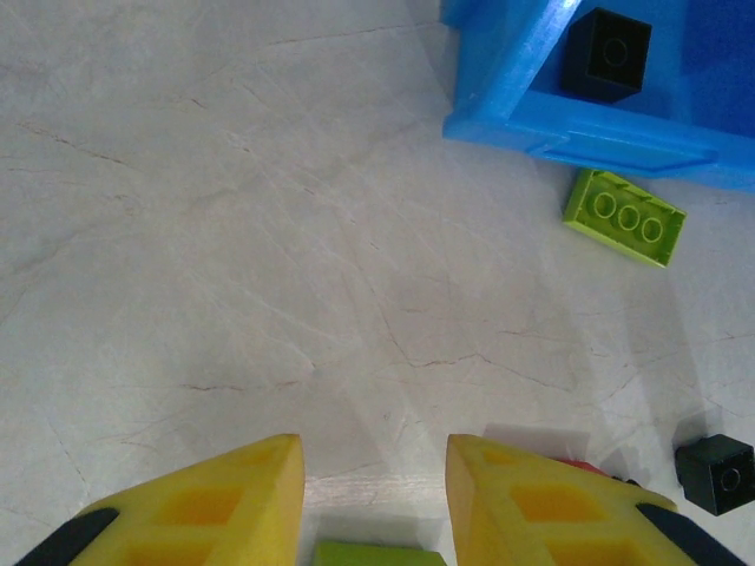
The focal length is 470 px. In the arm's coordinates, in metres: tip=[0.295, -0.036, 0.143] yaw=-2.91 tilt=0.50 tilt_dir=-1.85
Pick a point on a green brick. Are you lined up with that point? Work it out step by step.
Green brick: pixel (609, 209)
Going straight down, the gripper lands at: (303, 355)
Gap right in the picture ≈ 0.155 m
Gap up in the picture ≈ 0.069 m
Picture right, in the arm's axes = (cos(yaw), sin(yaw)) = (cos(-2.91), sin(-2.91)) = (-0.973, -0.230)
Picture up, in the arm's axes = (-sin(yaw), cos(yaw)) = (0.230, -0.973)
Move = gap right × picture right + gap up × picture up = 0.155 × (-0.973, -0.230) + 0.069 × (0.230, -0.973) = (-0.135, -0.103) m
Target = tip + move = (0.295, -0.036) + (-0.135, -0.103) = (0.160, -0.139) m
Distance to move = √((-0.135)² + (-0.103)²) = 0.170 m
Lined up (within 0.02 m)? 0.170 ≥ 0.02, so no
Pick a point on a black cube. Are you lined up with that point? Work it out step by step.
Black cube: pixel (606, 44)
Going straight down, the gripper lands at: (303, 355)
Gap right in the picture ≈ 0.137 m
Gap up in the picture ≈ 0.142 m
Picture right, in the arm's axes = (cos(yaw), sin(yaw)) = (cos(-2.91), sin(-2.91)) = (-0.973, -0.230)
Picture up, in the arm's axes = (-sin(yaw), cos(yaw)) = (0.230, -0.973)
Move = gap right × picture right + gap up × picture up = 0.137 × (-0.973, -0.230) + 0.142 × (0.230, -0.973) = (-0.101, -0.170) m
Target = tip + move = (0.295, -0.036) + (-0.101, -0.170) = (0.194, -0.206) m
Distance to move = √((-0.101)² + (-0.170)²) = 0.198 m
Lined up (within 0.02 m)? 0.198 ≥ 0.02, so no
